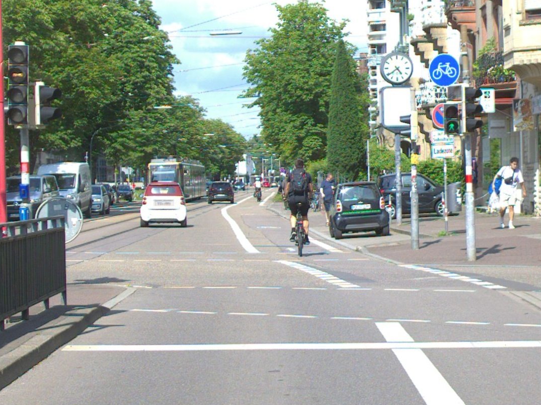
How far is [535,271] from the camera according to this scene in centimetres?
2629

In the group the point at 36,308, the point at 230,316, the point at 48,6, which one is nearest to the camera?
the point at 36,308

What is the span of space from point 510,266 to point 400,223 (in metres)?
18.6

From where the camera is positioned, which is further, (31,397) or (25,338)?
(25,338)

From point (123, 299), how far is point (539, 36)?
28231mm

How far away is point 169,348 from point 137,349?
0.28 metres

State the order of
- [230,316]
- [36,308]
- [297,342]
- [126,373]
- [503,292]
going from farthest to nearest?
[503,292] → [230,316] → [36,308] → [297,342] → [126,373]

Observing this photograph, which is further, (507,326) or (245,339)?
(507,326)

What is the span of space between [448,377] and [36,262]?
208 inches

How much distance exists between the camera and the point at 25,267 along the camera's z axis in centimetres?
1614

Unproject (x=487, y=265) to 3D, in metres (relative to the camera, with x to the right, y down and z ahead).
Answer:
(3.57, 1.03, 28.32)

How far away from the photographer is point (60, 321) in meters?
16.7

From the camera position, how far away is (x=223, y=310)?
64.4ft

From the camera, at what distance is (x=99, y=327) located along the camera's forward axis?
691 inches

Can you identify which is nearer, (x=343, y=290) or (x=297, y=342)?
(x=297, y=342)

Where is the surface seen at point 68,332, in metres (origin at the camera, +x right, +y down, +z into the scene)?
(-1.82, 1.16, 15.56)

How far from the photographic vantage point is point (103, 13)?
254ft

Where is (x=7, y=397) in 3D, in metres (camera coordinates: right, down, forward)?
(-1.81, 1.33, 11.87)

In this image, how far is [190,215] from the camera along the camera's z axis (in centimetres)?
5797

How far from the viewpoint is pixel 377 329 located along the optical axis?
56.1 feet

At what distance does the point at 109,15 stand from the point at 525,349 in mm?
66015

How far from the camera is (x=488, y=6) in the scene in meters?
66.8

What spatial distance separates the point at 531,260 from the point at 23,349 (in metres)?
17.2
